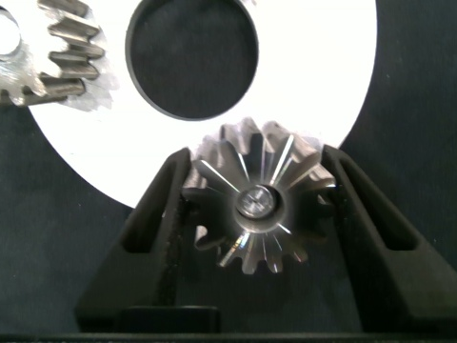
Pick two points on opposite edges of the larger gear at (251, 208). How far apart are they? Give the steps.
Actual size: about 4.9 cm
Edge pixels: (220, 265), (294, 134)
Apparent size = sqrt((294 - 220)^2 + (265 - 134)^2) = 150 px
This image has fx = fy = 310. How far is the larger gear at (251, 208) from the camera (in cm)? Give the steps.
Distance = focal length * actual size / apparent size = 310 * 4.9 / 150 = 10.1 cm
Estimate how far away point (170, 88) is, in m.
0.124
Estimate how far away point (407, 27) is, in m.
0.116
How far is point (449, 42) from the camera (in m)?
0.118
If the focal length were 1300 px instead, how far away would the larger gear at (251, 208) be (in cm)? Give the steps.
Distance = focal length * actual size / apparent size = 1300 * 4.9 / 150 = 42.5 cm
